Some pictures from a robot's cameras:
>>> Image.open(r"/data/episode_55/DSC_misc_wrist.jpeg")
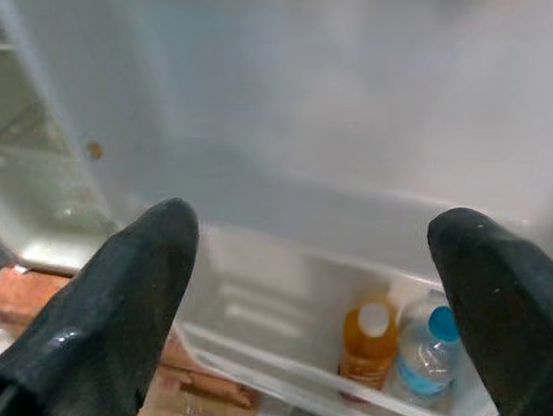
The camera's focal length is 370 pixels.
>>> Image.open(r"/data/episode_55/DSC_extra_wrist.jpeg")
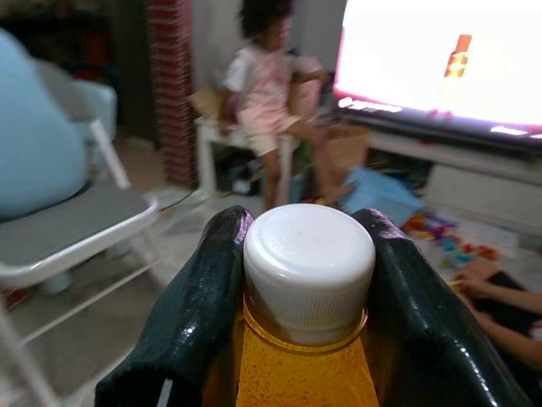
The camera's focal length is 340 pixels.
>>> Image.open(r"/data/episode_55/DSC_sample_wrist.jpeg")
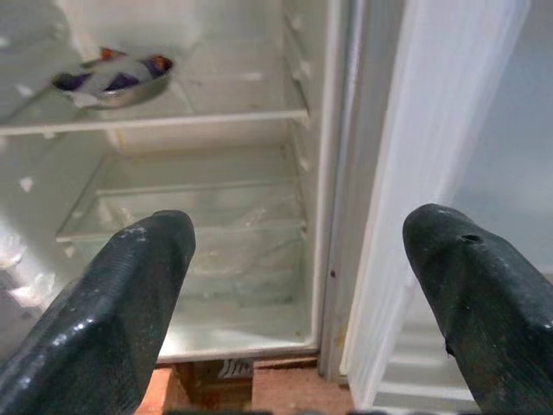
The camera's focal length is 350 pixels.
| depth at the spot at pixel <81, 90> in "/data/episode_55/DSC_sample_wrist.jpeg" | 16.9 in |
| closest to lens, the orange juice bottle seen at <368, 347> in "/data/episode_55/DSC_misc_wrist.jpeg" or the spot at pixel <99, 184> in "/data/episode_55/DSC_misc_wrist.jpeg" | The spot at pixel <99, 184> in "/data/episode_55/DSC_misc_wrist.jpeg" |
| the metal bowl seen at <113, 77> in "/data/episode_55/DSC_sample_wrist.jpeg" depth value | 17.9 in |
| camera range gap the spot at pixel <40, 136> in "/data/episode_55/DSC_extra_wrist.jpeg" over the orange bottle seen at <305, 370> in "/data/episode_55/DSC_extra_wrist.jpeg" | 30.8 in |
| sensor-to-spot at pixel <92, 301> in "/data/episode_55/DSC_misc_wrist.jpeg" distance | 2.3 in |
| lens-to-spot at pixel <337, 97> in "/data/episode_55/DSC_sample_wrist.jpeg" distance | 12.5 in |
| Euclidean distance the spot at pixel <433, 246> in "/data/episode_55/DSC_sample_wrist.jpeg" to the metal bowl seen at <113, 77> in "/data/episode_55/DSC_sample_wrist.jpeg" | 18.9 in |
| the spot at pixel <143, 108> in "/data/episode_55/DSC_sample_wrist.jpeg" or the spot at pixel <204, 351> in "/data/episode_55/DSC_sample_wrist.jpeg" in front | The spot at pixel <143, 108> in "/data/episode_55/DSC_sample_wrist.jpeg" |
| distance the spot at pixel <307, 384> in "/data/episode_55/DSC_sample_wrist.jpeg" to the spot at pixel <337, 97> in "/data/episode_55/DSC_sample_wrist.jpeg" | 20.3 in |
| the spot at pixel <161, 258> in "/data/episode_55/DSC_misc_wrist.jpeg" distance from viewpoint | 2.9 in |
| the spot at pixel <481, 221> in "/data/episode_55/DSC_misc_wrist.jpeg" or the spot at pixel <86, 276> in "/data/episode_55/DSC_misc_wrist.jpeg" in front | The spot at pixel <86, 276> in "/data/episode_55/DSC_misc_wrist.jpeg" |
